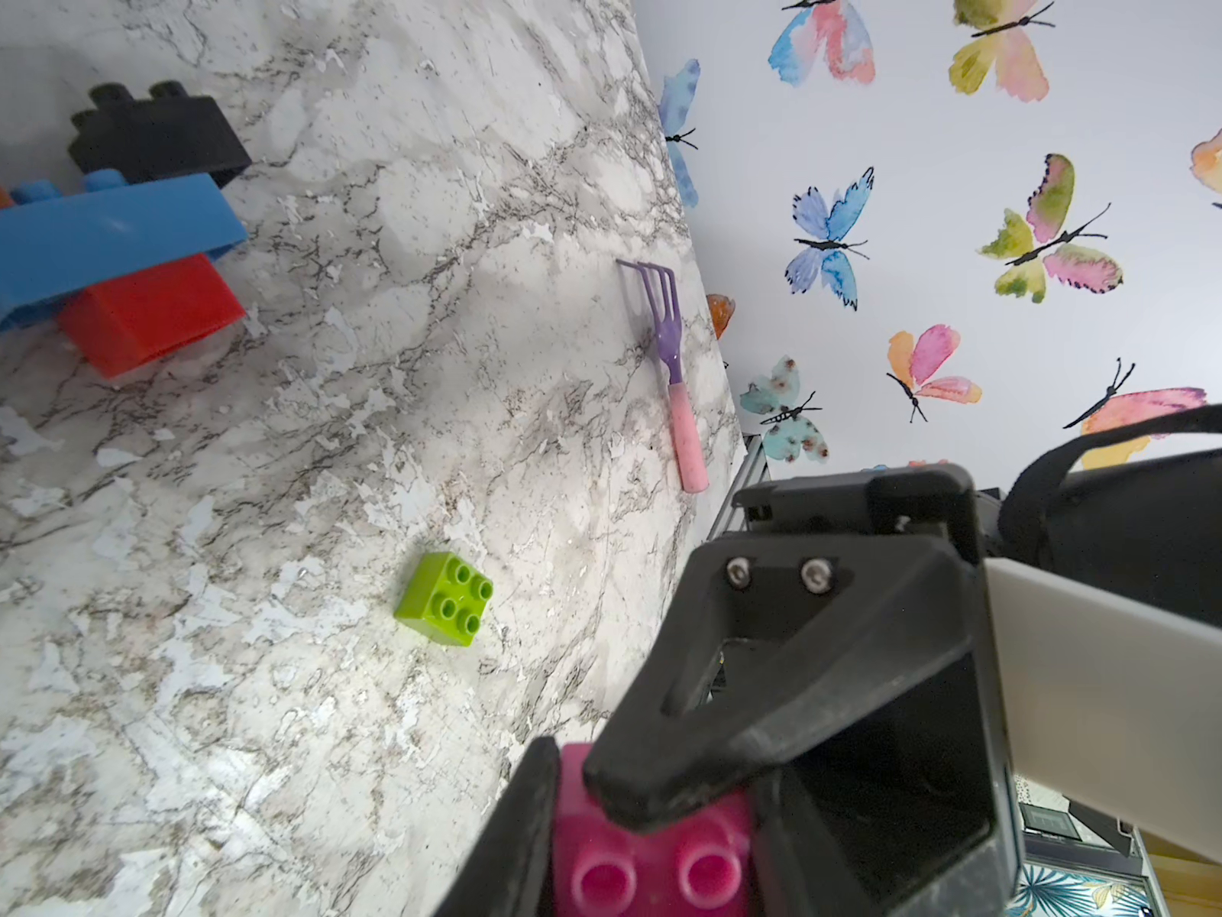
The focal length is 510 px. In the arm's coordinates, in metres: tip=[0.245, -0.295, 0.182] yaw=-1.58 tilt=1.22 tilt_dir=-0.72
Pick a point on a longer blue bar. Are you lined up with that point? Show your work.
Longer blue bar: at (49, 246)
Going straight down, the gripper lands at: (213, 710)
Offset right in the image ≈ -0.074 m
Offset up in the image ≈ 0.108 m
Image right, in the arm's axes = (cos(yaw), sin(yaw)) = (cos(-1.58), sin(-1.58)) = (-0.009, -1.000)
Image up, in the arm's axes = (-sin(yaw), cos(yaw)) = (1.000, -0.009)
Move = offset right × image right + offset up × image up = -0.074 × (-0.009, -1.000) + 0.108 × (1.000, -0.009) = (0.109, 0.073) m
New position = tip + move = (0.245, -0.295) + (0.109, 0.073) = (0.354, -0.222) m
Length of the move = √(0.109² + 0.073²) = 0.131 m
Lined up (within 0.02 m)? 0.131 ≥ 0.02, so no
